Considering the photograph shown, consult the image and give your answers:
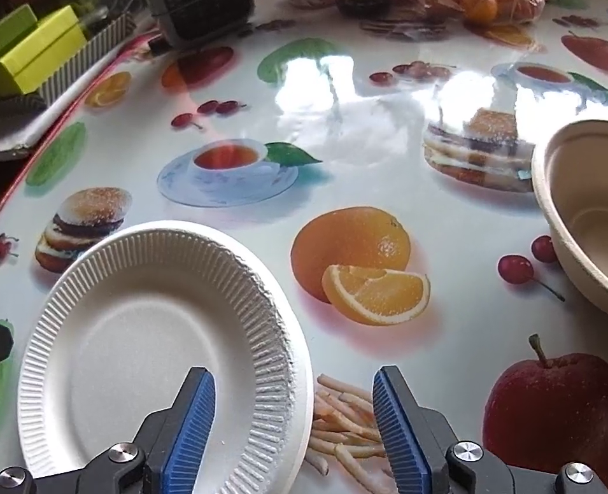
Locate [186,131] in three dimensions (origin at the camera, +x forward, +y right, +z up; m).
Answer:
(0.310, -0.098, 0.098)

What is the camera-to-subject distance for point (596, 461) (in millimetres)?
122

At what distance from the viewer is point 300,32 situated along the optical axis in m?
0.382

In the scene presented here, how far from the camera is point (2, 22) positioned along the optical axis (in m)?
0.376

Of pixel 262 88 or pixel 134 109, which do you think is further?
pixel 134 109

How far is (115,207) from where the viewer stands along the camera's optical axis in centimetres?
27.5

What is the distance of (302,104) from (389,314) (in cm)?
18.9

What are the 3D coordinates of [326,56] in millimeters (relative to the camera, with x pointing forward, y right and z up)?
(338, 22, 179)

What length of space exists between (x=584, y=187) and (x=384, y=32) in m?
0.262

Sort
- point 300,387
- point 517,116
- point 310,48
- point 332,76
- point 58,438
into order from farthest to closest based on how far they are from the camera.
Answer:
point 310,48
point 332,76
point 517,116
point 58,438
point 300,387

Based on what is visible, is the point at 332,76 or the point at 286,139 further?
the point at 332,76

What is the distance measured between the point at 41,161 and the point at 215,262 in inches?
12.28

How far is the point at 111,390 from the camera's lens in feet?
0.589

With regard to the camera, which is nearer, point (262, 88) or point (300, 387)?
point (300, 387)

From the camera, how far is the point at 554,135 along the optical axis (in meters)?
0.169

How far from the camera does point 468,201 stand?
21.6cm

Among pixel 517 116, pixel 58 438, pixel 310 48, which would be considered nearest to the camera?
pixel 58 438

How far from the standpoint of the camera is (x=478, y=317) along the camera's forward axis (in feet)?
0.579

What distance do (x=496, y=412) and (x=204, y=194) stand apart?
218mm

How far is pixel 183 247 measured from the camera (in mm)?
189

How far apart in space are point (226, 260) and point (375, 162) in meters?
0.122

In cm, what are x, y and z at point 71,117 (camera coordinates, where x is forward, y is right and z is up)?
(38.7, -27.1, 15.8)

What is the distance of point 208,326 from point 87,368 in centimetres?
8.2
